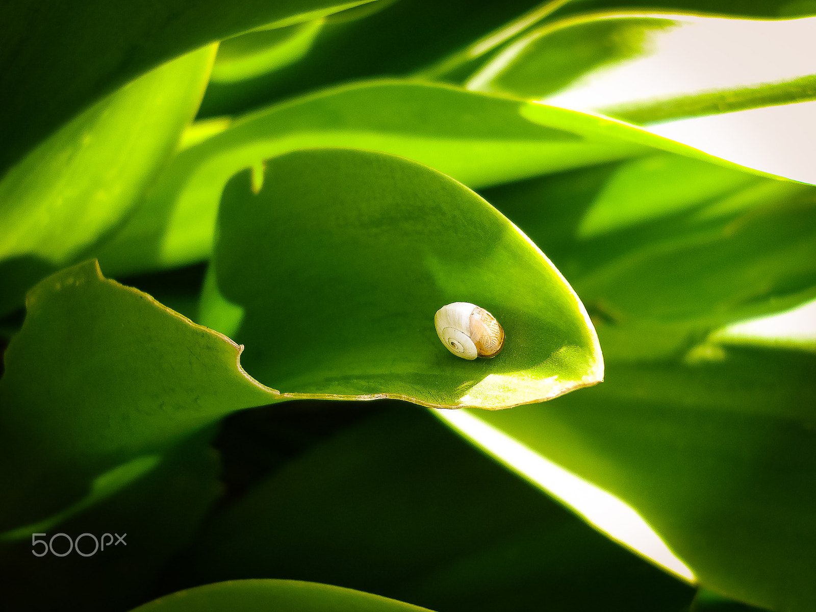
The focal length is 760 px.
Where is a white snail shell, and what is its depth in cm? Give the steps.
Location: (468, 330)
Edge pixels: (436, 314), (501, 347)
Apparent span = sqrt((501 - 436)^2 + (347 - 314)^2) = 73 px
Real span: about 1.3 cm
Distance = focal length * real span / apparent span = 760 * 1.3 / 73 = 13.5 cm
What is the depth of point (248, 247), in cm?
15.9
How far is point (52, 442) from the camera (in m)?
0.151
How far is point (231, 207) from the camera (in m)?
0.160
